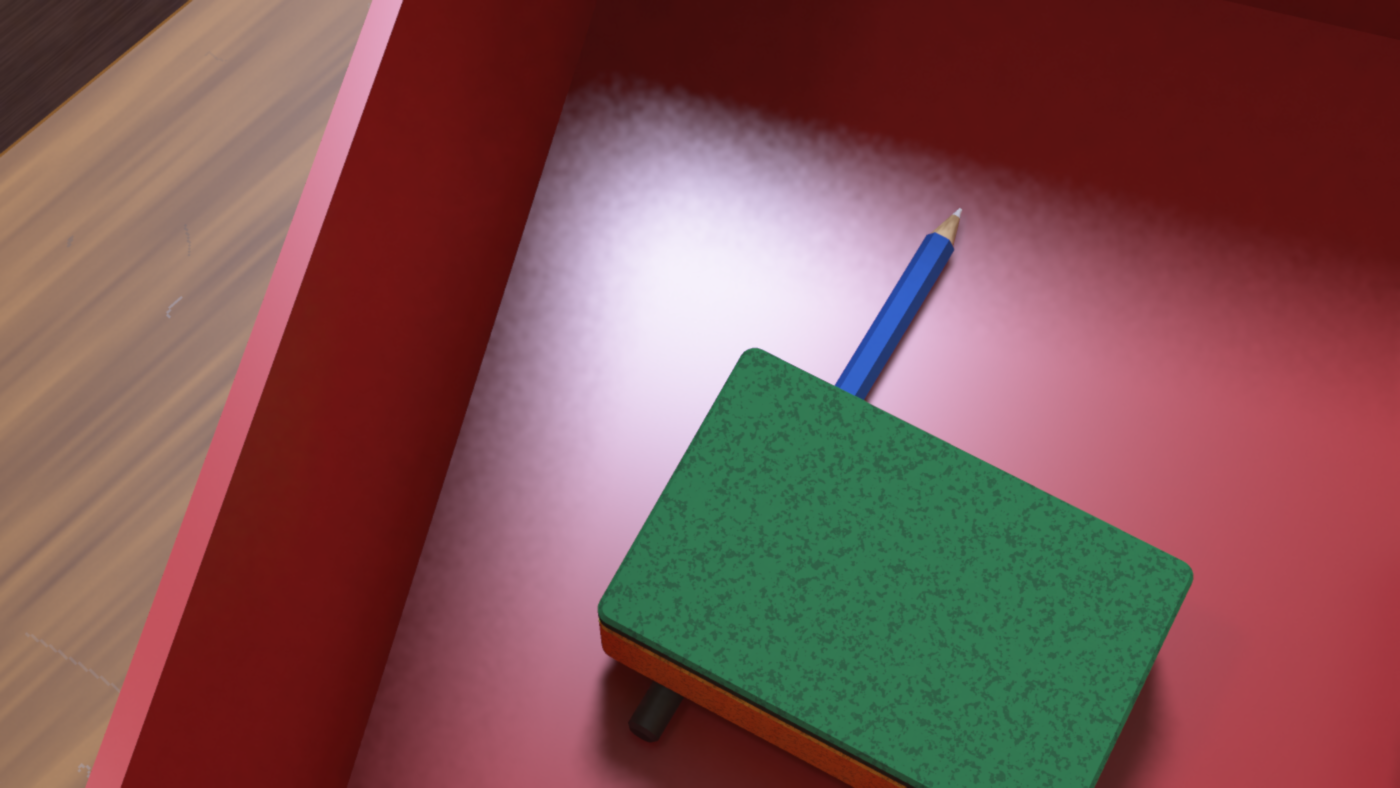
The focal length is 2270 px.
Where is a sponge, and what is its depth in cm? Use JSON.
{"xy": [886, 596], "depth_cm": 46.4}
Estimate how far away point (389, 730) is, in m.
0.49
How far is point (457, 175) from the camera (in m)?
0.45
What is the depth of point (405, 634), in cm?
49.9
